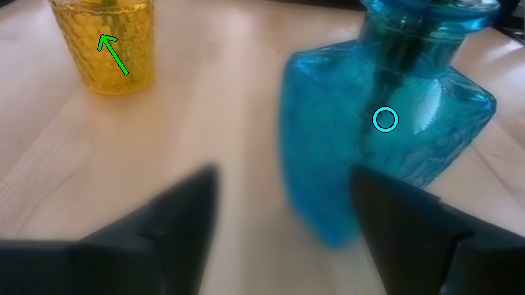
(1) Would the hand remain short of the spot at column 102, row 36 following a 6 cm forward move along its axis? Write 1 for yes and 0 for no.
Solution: 1
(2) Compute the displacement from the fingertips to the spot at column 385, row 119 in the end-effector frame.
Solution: right: 3.5 cm, up: 2.3 cm, forward: 0.4 cm
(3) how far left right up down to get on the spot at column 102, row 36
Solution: left: 12.6 cm, up: 4.6 cm
